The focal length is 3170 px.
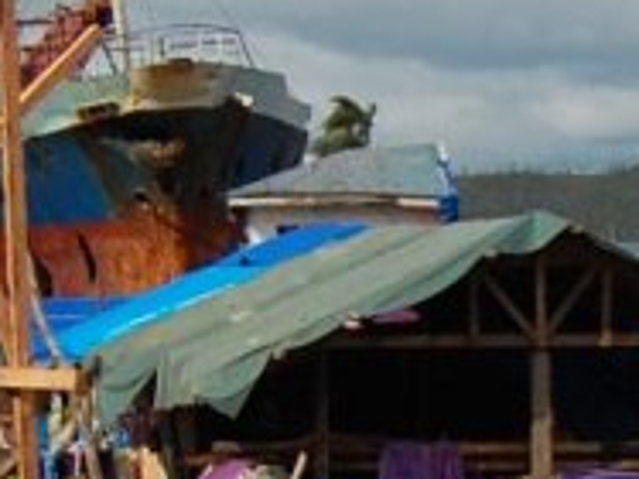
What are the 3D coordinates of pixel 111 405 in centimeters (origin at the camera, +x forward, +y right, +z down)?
(2121, -133, 109)

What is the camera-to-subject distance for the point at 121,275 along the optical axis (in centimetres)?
4473

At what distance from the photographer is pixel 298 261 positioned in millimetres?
26163

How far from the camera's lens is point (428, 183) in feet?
152

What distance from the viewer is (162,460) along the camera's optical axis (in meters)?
21.5

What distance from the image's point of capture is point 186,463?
2109 cm

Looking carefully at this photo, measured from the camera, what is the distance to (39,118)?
47.8 m

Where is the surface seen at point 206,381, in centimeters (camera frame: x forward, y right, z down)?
(1965, -66, 86)

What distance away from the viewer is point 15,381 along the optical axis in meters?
9.10

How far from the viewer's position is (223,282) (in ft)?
94.0

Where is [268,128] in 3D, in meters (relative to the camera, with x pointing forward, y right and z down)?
(51.65, -0.76, -1.78)

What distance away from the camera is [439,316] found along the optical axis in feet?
70.2
